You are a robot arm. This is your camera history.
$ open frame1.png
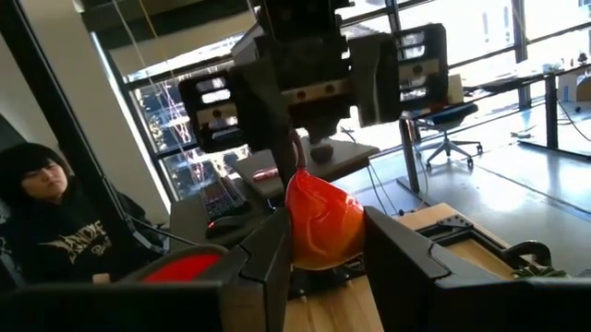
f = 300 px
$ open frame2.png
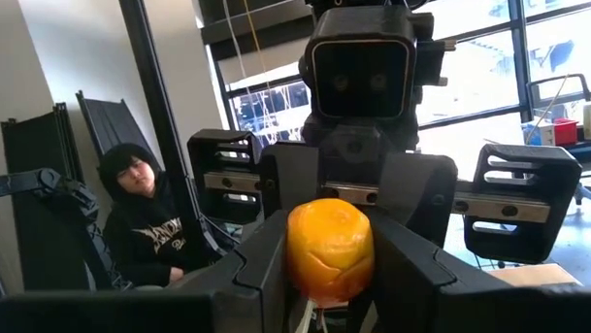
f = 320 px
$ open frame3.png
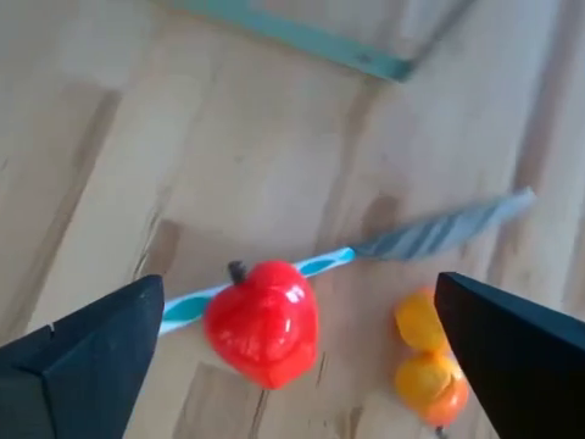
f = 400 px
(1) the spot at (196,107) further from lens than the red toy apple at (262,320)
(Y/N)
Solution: Y
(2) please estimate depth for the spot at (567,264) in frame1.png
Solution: 1.57 m
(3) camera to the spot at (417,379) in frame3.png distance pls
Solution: 0.19 m
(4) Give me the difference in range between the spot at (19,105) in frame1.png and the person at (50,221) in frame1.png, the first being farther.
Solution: 1.54 m
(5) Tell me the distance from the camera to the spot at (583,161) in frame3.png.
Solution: 0.24 m
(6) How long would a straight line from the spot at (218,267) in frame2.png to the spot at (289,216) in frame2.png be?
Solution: 0.04 m
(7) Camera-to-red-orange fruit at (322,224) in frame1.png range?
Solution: 0.09 m
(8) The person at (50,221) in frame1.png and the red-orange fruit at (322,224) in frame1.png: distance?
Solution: 1.37 m
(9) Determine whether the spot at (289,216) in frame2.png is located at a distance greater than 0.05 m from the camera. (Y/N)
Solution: Y
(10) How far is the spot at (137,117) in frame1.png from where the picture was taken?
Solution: 3.32 m
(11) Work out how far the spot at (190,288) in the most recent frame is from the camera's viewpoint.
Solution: 0.20 m
